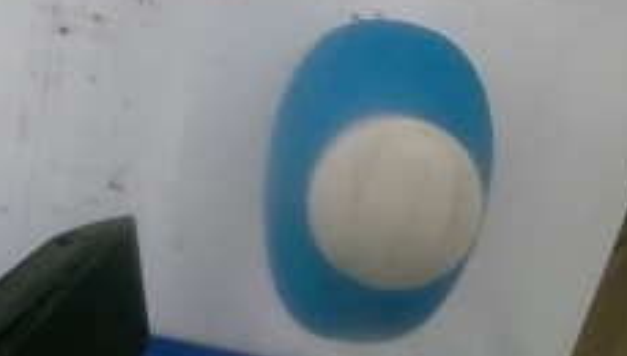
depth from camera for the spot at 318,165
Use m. 0.108 m
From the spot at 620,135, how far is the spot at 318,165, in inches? 9.5 in
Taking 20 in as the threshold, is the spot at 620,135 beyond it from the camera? No
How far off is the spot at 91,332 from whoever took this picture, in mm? 82 mm
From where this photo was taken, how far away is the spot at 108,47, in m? 0.286 m
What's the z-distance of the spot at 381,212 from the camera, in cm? 10.0 cm
